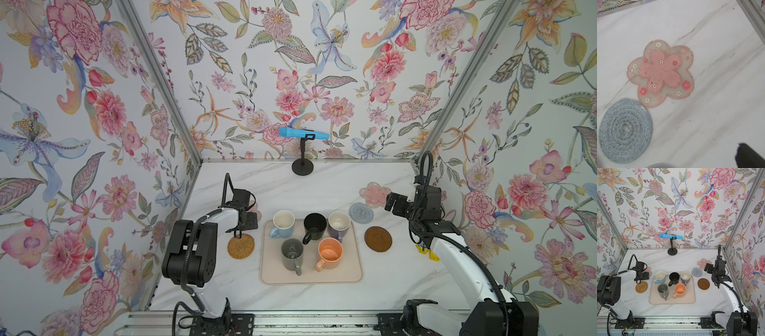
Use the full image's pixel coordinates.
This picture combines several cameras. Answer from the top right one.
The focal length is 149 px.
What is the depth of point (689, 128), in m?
0.268
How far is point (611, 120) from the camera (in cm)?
29.6
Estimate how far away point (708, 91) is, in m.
0.291
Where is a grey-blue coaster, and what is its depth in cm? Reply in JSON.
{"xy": [625, 130], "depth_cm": 28.3}
